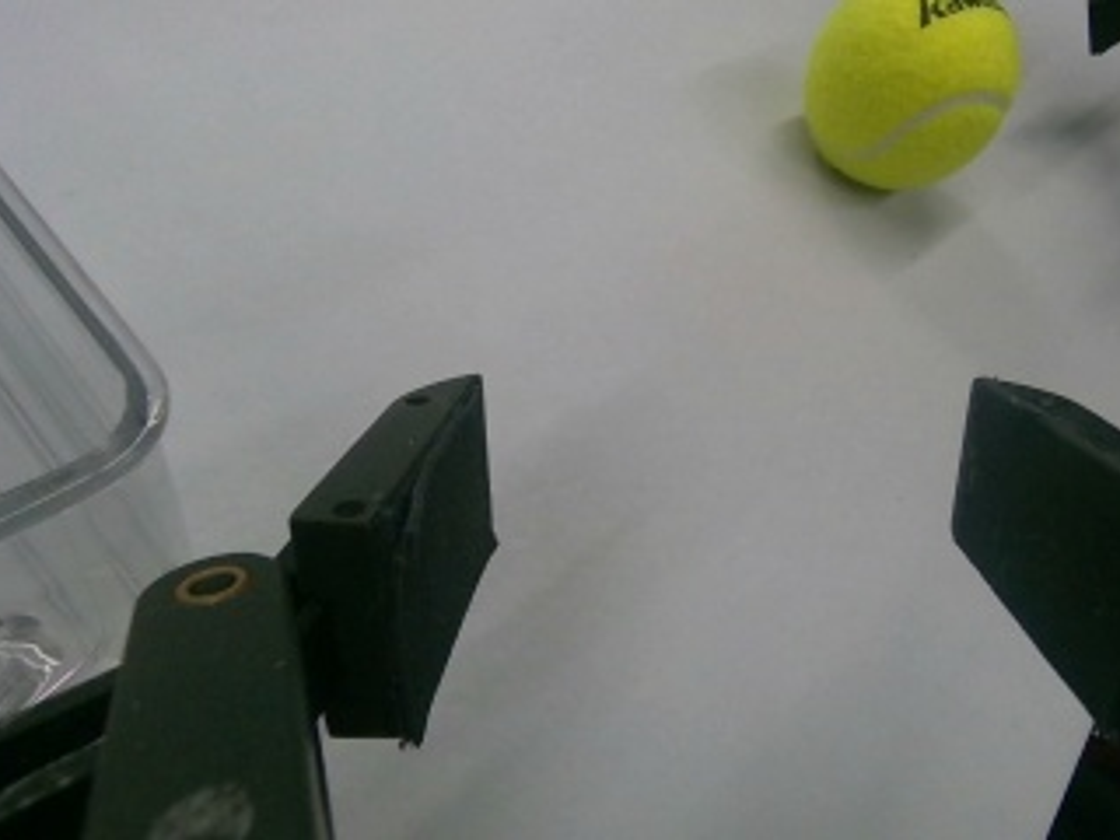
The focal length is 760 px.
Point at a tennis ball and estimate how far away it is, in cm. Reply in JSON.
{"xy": [911, 64], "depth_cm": 21.6}
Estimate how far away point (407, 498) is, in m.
0.075
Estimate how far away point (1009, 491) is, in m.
0.093
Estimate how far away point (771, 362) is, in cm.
21.1
